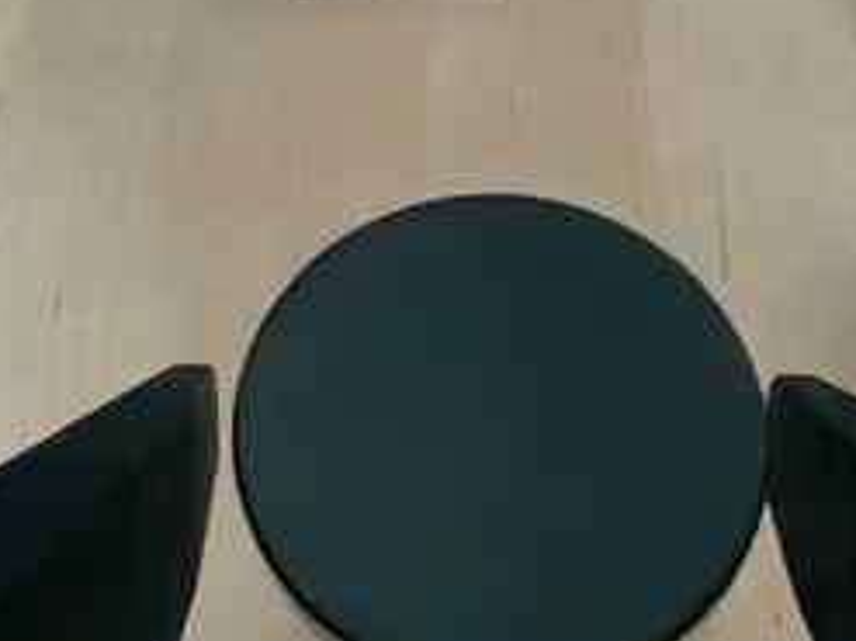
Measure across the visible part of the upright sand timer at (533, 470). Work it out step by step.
Actual size: about 4.8 cm
Opposite edges: (285, 595), (750, 363)
Size in pixels = sqrt((750 - 285)^2 + (595 - 363)^2) = 520 px
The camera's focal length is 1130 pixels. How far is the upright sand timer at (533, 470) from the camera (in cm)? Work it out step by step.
Distance from the camera = focal length * actual size / size in pixels = 1130 * 4.8 / 520 = 10.4 cm
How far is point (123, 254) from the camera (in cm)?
22.4
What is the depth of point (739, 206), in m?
0.223
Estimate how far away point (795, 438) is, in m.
0.098
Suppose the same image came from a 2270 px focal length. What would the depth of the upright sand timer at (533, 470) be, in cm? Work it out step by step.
Distance from the camera = focal length * actual size / size in pixels = 2270 * 4.8 / 520 = 21.0 cm
